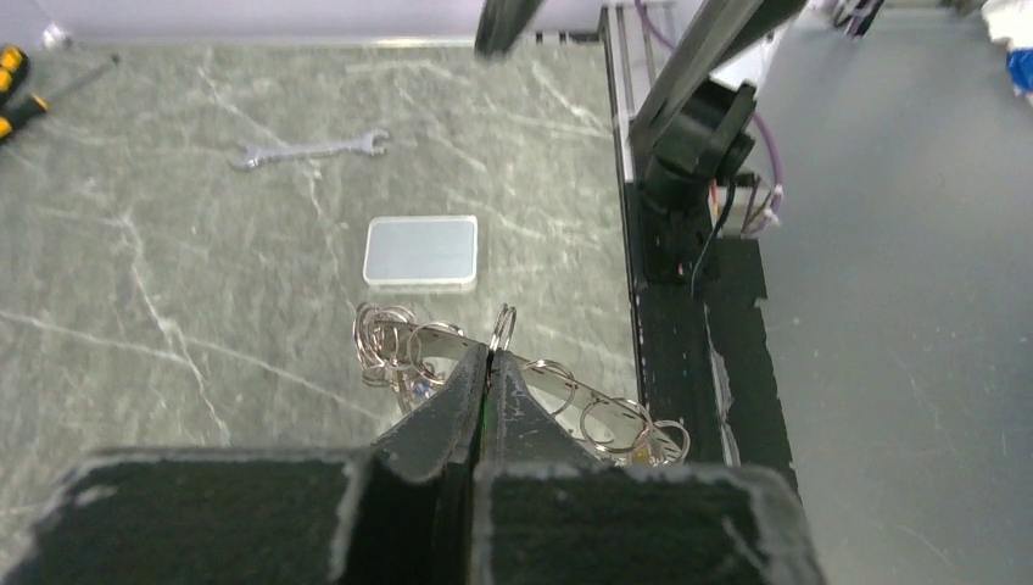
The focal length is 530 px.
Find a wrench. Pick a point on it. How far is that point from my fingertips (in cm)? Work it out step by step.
Where the fingertips would meet: at (493, 357), depth ≈ 14.9 cm
Wrench: at (260, 155), depth ≈ 56.8 cm
Forward = object depth − fingertip depth = 56.8 − 14.9 = 41.9 cm
Right of the fingertips ≈ -27.1 cm
Down from the fingertips ≈ -17.0 cm
Distance = √(forward² + right² + down²) = √(41.9² + (-27.1)² + (-17.0)²) = 52.7 cm
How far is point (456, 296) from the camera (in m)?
0.49
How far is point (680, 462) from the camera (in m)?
0.43
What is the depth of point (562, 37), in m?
0.65
